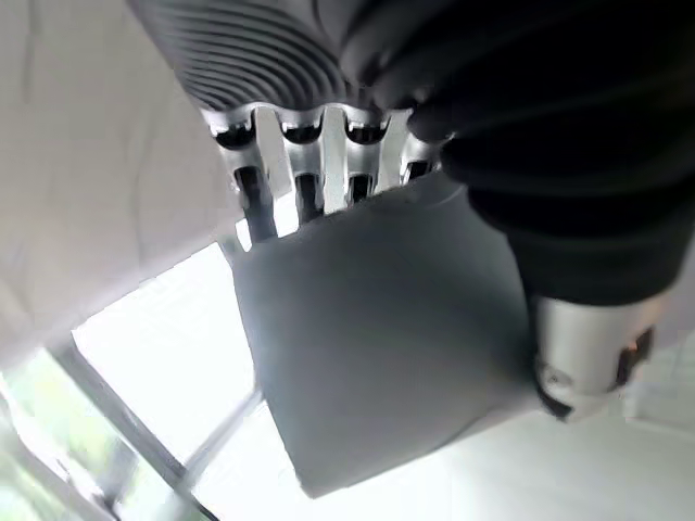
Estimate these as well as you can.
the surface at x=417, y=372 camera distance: 3.6 inches.
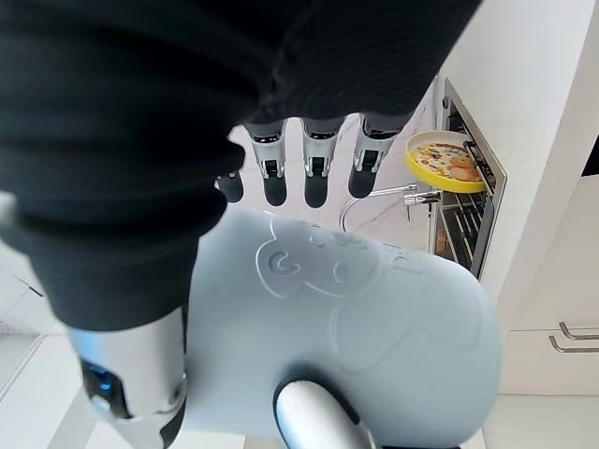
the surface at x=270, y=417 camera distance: 4.3 inches.
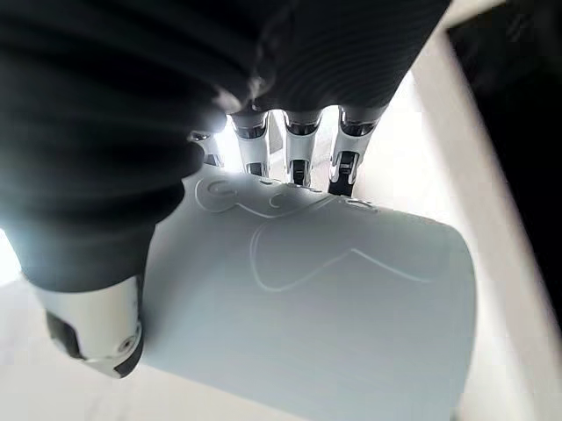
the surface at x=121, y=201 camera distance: 2.1 inches.
